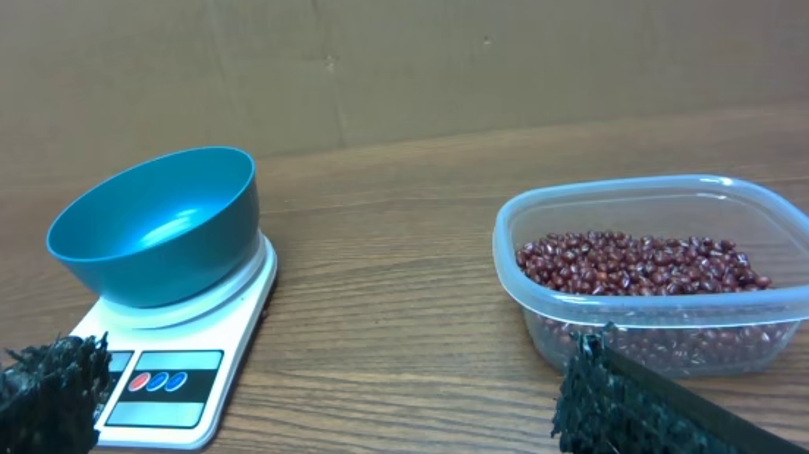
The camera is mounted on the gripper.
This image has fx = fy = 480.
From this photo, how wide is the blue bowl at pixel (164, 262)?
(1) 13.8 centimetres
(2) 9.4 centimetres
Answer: 1
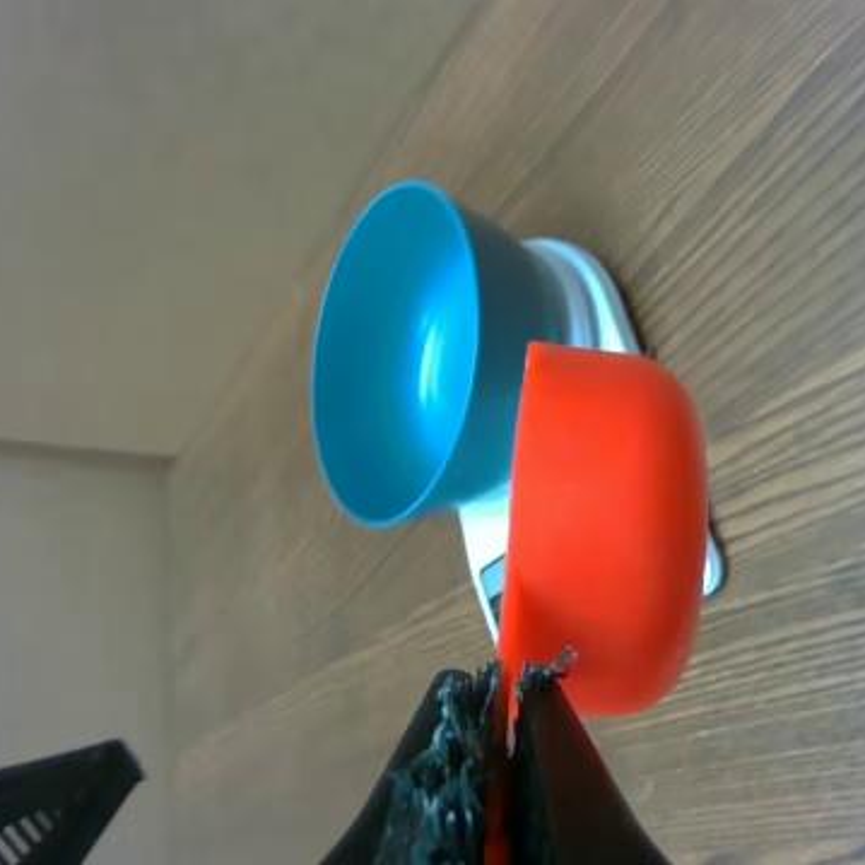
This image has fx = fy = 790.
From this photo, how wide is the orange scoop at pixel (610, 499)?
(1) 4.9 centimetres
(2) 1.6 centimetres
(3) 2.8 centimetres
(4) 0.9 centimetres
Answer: 3
